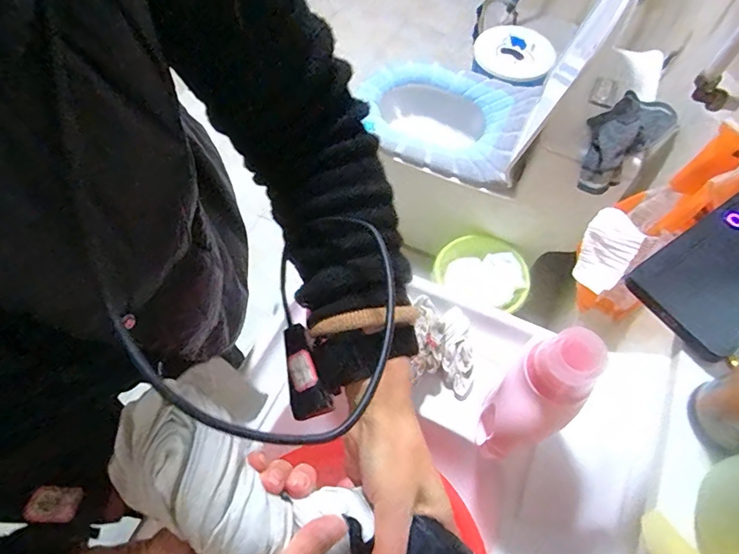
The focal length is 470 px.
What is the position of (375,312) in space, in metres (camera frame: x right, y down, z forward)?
(0.004, 0.024, 0.317)

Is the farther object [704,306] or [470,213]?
[470,213]

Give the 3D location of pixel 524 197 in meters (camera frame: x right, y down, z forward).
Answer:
(0.374, -0.192, 1.122)

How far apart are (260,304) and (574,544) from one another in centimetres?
45.3

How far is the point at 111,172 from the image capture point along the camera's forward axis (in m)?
0.214

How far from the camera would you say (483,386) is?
0.612m

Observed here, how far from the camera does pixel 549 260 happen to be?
1.166 m

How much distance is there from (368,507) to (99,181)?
244mm

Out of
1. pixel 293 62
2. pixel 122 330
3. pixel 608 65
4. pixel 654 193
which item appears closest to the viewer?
pixel 122 330

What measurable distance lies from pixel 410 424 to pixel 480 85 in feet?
3.772

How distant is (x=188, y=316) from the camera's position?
33.0 cm

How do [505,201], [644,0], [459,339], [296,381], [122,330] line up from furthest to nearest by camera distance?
[644,0] > [505,201] > [459,339] > [296,381] > [122,330]

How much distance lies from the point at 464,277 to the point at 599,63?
59.6 cm

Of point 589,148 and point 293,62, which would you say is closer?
point 293,62

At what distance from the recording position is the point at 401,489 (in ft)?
0.975

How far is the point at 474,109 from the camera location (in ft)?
4.463

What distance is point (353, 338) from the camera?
0.325 meters

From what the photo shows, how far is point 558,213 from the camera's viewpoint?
1066 mm

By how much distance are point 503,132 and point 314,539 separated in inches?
42.46

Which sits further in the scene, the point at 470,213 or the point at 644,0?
the point at 644,0

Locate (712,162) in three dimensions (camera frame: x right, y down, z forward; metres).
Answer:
(0.437, -0.146, 0.587)

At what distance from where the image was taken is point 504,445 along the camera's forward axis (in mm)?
450

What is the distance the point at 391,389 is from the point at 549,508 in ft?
1.037
